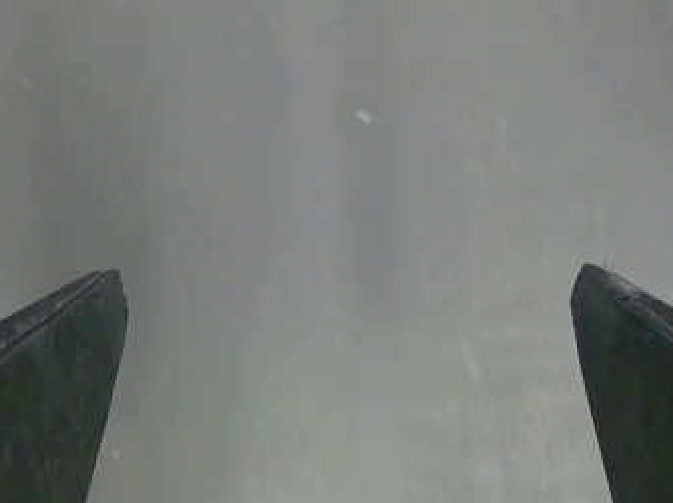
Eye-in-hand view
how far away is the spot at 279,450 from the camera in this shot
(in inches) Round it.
13
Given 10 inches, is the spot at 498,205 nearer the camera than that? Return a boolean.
False
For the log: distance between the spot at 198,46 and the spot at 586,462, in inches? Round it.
10
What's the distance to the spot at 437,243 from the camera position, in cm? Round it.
35
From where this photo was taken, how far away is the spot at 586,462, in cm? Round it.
36
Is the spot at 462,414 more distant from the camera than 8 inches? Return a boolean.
True
